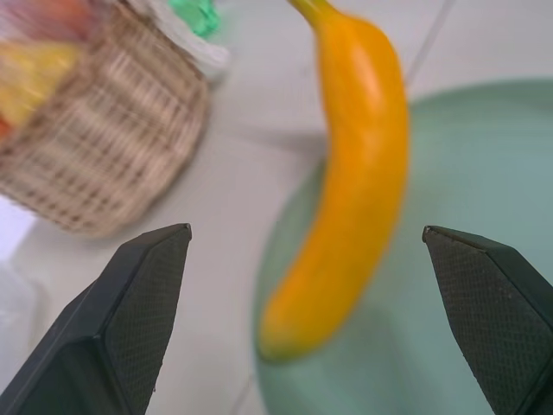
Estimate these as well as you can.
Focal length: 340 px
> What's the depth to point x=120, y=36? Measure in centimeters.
25.3 cm
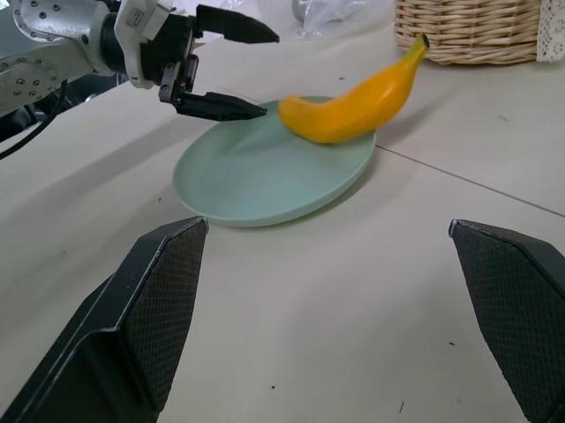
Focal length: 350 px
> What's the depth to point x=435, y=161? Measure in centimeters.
28.6 cm
